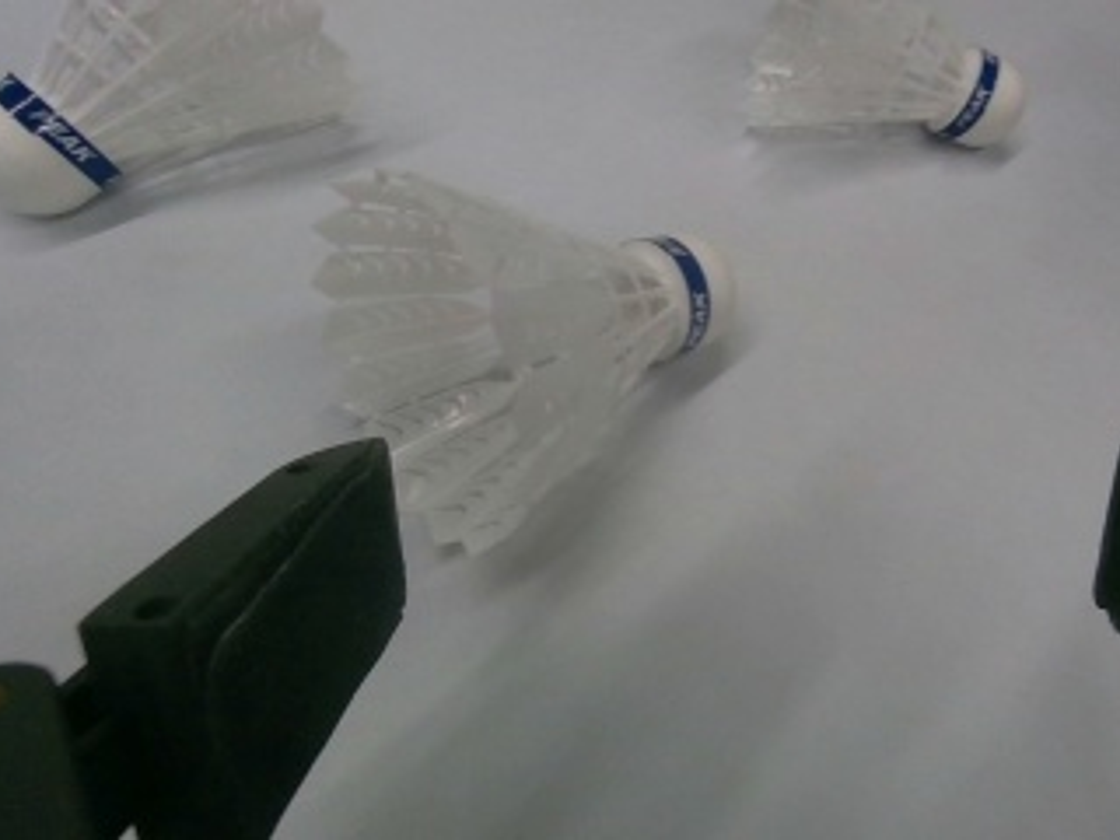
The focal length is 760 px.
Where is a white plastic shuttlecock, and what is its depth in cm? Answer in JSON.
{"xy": [859, 61], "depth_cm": 20.8}
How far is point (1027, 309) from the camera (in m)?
0.201
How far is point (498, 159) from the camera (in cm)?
21.0
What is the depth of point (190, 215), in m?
0.184
